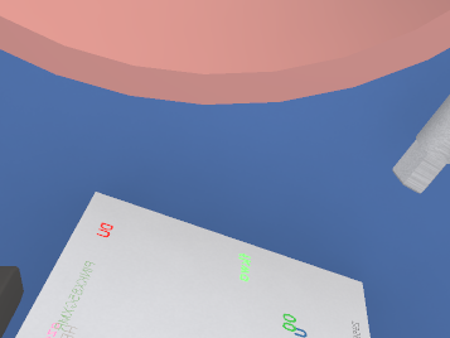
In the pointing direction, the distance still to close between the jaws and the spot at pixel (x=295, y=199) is 65 mm.
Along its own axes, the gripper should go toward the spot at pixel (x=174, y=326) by 32 mm left and 39 mm down.
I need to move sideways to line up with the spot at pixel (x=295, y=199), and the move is 4 mm left.
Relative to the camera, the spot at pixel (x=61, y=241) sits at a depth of 172 mm.
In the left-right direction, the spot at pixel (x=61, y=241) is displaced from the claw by 70 mm left.
